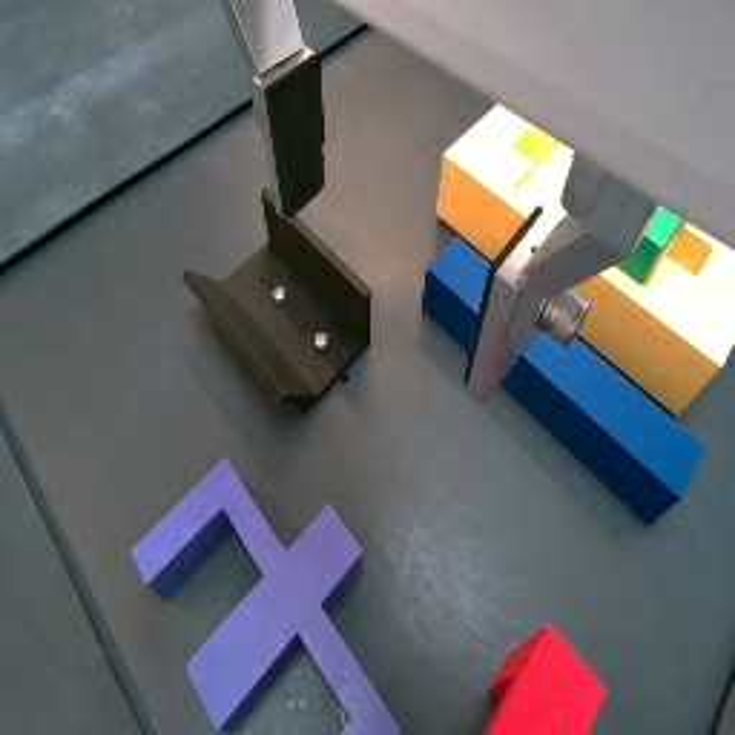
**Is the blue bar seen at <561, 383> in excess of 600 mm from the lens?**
no

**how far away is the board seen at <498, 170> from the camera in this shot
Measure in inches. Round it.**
I'd estimate 14 in.

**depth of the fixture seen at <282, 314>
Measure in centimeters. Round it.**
36 cm, roughly.

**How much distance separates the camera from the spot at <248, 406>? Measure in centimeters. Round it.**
The depth is 33 cm.

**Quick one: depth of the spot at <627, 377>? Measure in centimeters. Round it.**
It's roughly 34 cm from the lens.

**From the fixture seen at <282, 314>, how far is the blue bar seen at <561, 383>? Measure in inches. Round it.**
8 in

